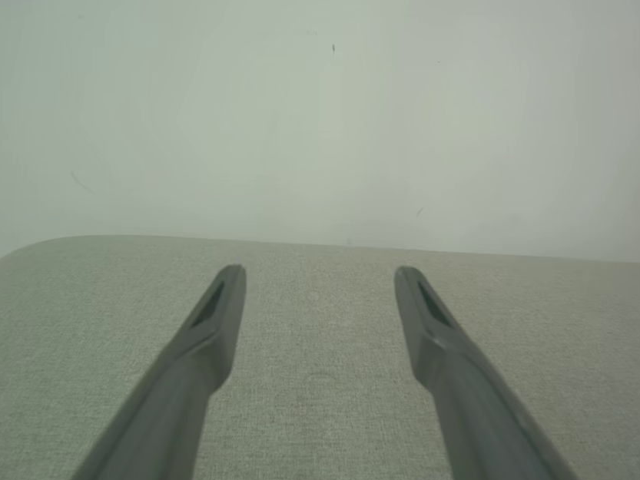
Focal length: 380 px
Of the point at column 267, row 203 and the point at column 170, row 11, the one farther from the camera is the point at column 267, row 203.
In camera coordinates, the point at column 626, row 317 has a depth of 39 cm.
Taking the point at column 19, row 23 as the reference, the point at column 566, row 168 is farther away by 16 cm.
